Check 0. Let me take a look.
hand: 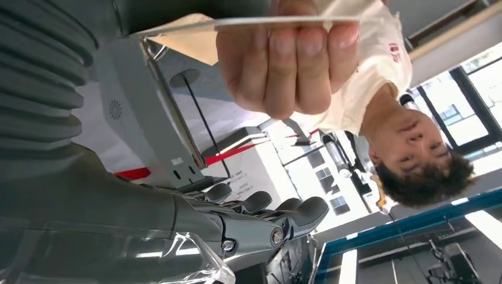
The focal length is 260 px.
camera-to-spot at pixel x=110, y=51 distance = 113.4 cm
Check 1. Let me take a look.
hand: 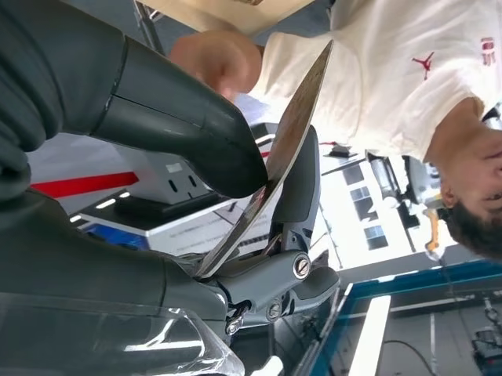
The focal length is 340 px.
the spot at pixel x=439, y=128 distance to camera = 71.2 cm
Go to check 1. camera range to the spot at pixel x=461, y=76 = 69.4 cm
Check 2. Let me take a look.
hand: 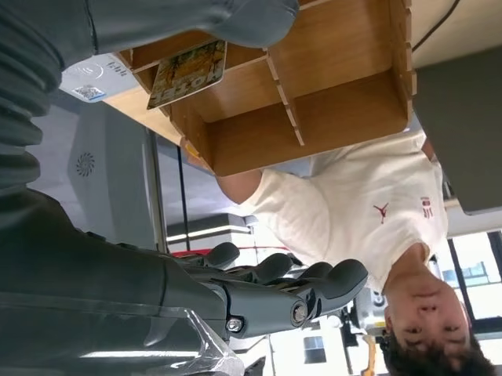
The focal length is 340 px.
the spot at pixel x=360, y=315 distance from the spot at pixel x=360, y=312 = 1.2 cm
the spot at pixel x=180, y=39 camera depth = 23.4 cm
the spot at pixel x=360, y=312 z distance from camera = 174.2 cm
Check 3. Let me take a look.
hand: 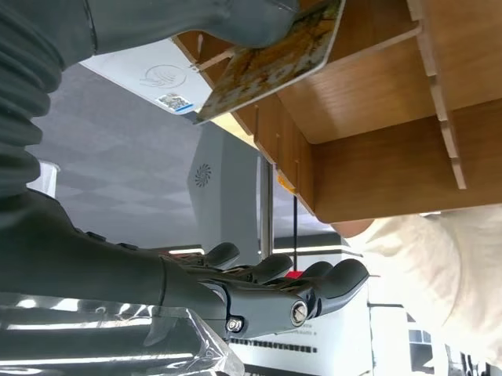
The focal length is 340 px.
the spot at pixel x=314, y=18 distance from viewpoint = 12.3 cm
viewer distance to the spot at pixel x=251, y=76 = 12.0 cm
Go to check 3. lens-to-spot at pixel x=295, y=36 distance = 12.2 cm
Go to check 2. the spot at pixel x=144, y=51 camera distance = 24.1 cm
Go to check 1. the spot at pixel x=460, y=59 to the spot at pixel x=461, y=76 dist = 3.6 cm
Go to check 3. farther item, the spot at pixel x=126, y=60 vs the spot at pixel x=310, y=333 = the spot at pixel x=310, y=333
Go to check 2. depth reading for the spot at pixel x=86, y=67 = 30.9 cm
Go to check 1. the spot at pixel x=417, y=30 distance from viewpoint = 65.9 cm
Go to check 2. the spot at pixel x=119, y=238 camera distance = 114.8 cm
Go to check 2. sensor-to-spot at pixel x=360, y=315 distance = 173.7 cm
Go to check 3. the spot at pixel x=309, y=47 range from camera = 10.6 cm
